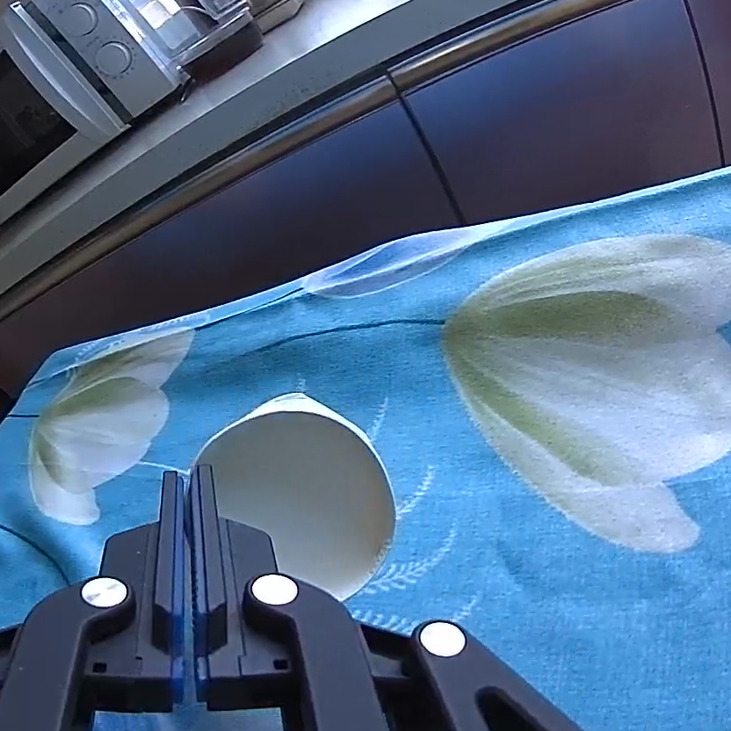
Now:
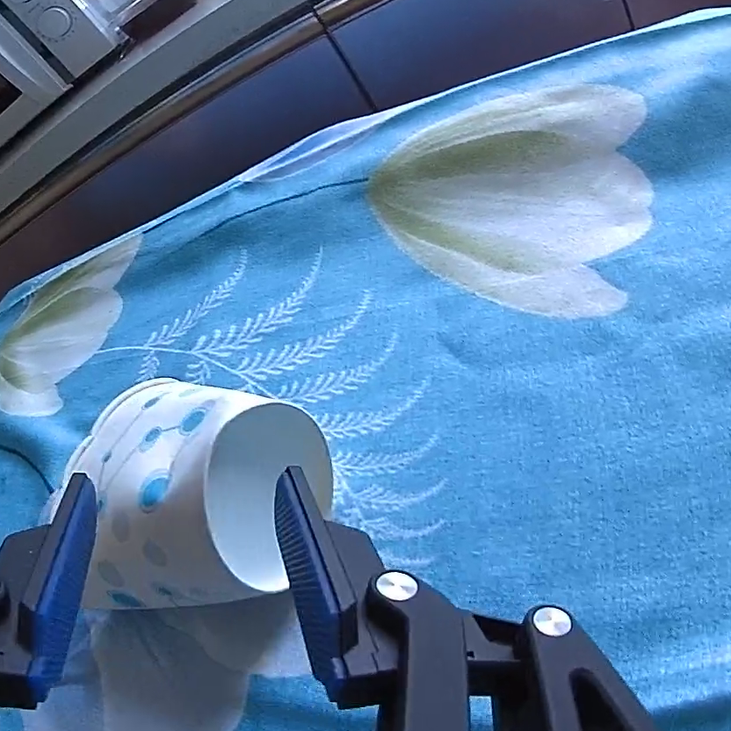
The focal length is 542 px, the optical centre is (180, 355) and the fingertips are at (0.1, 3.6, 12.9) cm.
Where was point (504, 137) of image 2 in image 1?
[600, 297]
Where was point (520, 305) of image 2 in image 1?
[589, 523]
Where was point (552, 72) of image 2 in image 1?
[657, 211]
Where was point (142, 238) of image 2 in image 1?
[194, 336]
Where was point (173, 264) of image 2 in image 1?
[224, 376]
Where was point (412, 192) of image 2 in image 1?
[492, 350]
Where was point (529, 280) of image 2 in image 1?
[603, 493]
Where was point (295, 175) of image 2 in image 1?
[365, 297]
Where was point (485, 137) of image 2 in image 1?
[579, 293]
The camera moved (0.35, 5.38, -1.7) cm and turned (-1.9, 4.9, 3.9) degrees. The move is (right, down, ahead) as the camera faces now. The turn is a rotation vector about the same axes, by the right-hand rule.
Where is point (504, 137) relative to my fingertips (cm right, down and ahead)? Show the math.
Same point in image 1: (600, 297)
Lens distortion: too large to triangulate
Estimated depth ≈ 18.3 cm
Right of the camera ≈ 13.5 cm
Down from the camera ≈ -9.1 cm
Offset = (right, down, depth) - fingertips = (13.5, -9.1, 18.3) - (0.1, 3.6, 12.9) = (13.4, -12.7, 5.4) cm
Would the fingertips close on that exact spot? no
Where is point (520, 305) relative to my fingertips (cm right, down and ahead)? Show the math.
Same point in image 1: (589, 523)
Lens distortion: too large to triangulate
Estimated depth ≈ 15.0 cm
Right of the camera ≈ 11.0 cm
Down from the camera ≈ -1.6 cm
Offset = (right, down, depth) - fingertips = (11.0, -1.6, 15.0) - (0.1, 3.6, 12.9) = (10.9, -5.2, 2.1) cm
Would the fingertips close on that exact spot? no
